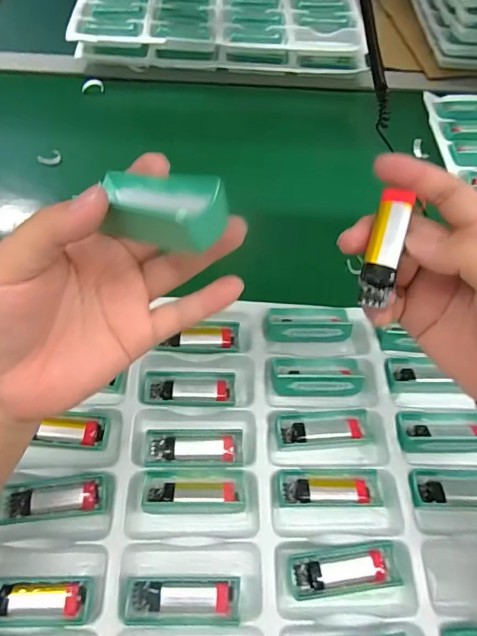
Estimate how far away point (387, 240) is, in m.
0.232
